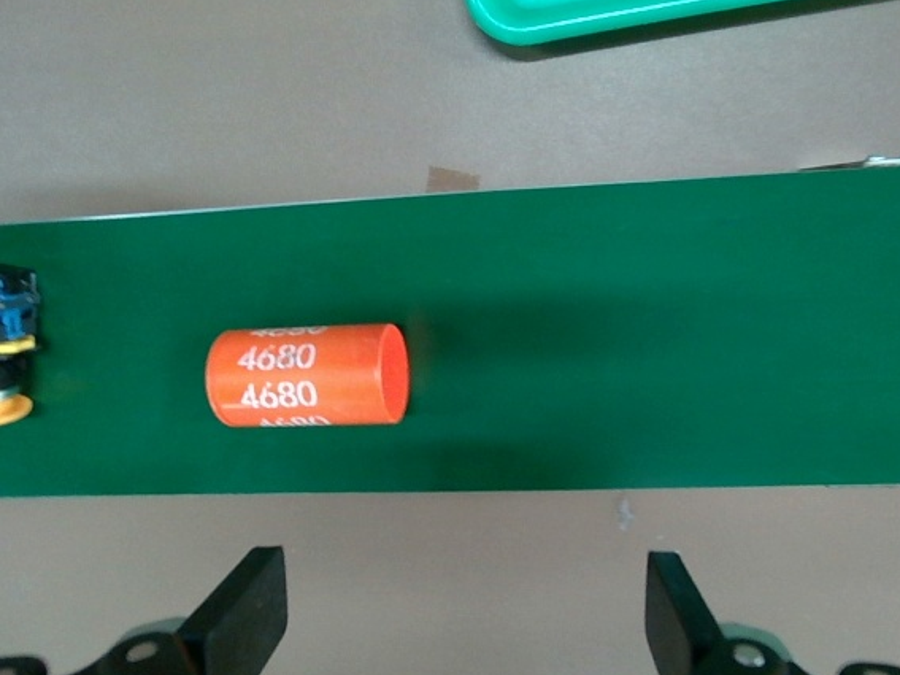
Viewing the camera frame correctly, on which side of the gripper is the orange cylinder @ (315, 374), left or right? Left
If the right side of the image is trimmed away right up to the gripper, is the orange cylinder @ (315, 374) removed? No
